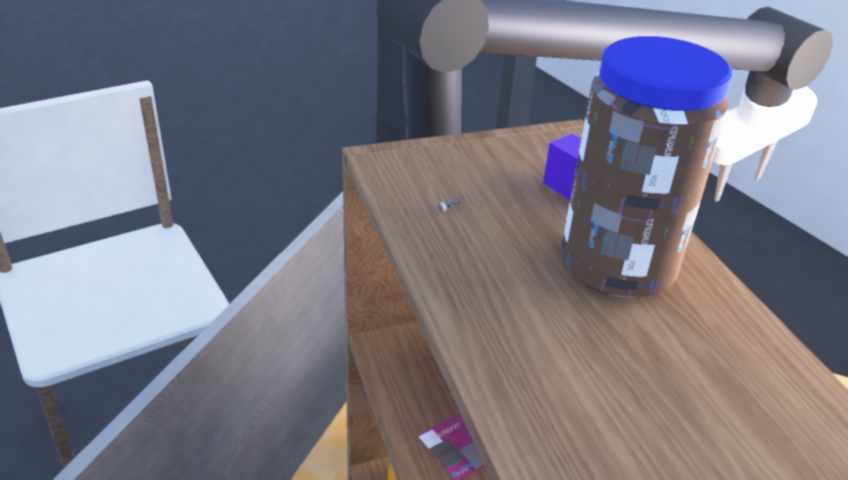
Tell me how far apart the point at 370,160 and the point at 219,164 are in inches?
104.47

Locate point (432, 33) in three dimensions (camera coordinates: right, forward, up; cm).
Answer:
(0.7, 65.5, 17.0)

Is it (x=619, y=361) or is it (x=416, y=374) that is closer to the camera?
(x=619, y=361)

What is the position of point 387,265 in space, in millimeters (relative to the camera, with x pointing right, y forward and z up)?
(-32, 710, -23)

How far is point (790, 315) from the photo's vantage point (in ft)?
8.448

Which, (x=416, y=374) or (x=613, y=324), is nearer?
(x=613, y=324)

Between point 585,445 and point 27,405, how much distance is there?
6.865 feet

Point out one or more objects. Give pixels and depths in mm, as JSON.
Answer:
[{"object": "jar", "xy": [643, 163], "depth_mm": 441}]

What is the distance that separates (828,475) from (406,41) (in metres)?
0.454

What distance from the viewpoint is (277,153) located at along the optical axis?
3.243 meters

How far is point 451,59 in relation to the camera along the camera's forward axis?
680 mm

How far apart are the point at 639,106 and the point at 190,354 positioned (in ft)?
2.558

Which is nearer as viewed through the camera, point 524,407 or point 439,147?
point 524,407

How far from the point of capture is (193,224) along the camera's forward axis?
2823 millimetres

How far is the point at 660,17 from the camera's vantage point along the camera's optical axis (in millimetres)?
779

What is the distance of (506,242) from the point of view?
0.546 metres

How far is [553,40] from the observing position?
0.725m

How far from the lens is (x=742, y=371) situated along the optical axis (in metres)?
0.456
